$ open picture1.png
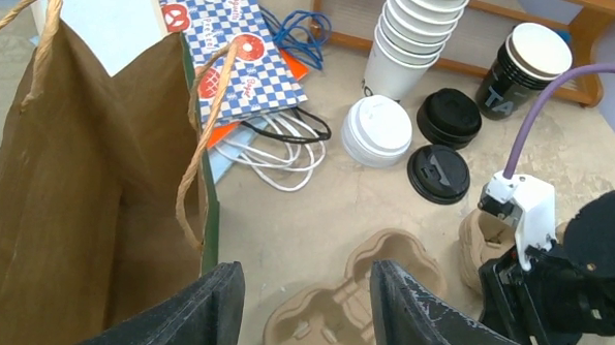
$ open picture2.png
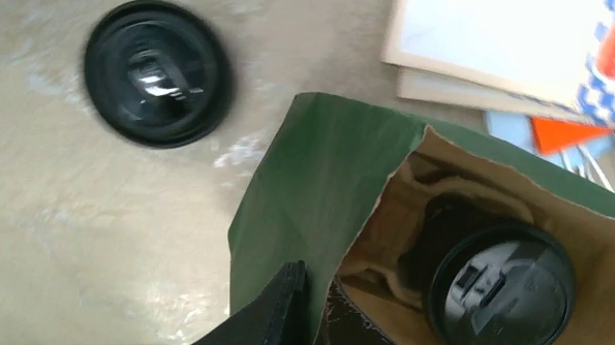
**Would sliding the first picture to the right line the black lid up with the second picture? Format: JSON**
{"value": "no"}

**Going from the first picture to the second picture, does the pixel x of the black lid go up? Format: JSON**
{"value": "no"}

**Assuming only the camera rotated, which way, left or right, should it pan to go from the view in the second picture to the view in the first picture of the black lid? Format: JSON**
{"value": "left"}

